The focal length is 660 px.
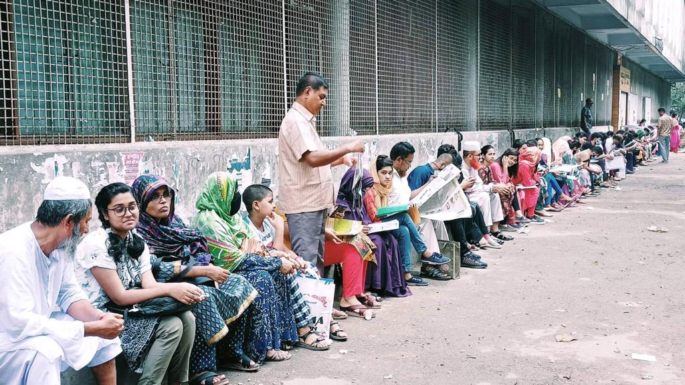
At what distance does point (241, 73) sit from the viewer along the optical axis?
6.32m

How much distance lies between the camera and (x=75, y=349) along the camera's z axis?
2906 millimetres

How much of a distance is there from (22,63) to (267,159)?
8.16ft

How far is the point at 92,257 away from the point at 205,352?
887mm

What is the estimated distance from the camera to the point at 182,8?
5.64 meters

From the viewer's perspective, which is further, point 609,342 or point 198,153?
point 198,153

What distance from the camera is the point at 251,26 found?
20.9 ft

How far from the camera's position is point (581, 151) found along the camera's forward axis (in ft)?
45.5

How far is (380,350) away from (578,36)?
57.7 ft

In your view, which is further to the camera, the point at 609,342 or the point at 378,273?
the point at 378,273

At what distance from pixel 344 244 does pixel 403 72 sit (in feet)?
15.1

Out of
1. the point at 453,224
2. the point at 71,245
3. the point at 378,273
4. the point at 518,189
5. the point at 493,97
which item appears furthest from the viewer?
the point at 493,97

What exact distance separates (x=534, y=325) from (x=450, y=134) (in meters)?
5.83

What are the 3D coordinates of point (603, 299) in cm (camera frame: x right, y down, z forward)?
(229, 94, 583)

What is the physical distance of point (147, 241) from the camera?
390 cm

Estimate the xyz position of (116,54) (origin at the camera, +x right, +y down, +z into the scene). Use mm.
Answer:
(-1689, -1033, 4973)

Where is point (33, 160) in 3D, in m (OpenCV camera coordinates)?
(-1.93, -0.20, 4.16)

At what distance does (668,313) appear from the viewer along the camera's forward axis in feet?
17.6

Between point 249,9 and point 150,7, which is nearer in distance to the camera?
point 150,7

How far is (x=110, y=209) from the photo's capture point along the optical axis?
11.4 ft

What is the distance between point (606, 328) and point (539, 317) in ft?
1.68

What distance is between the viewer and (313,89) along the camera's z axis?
191 inches

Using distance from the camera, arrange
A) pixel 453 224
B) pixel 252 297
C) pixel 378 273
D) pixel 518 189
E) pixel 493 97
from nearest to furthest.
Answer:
pixel 252 297
pixel 378 273
pixel 453 224
pixel 518 189
pixel 493 97
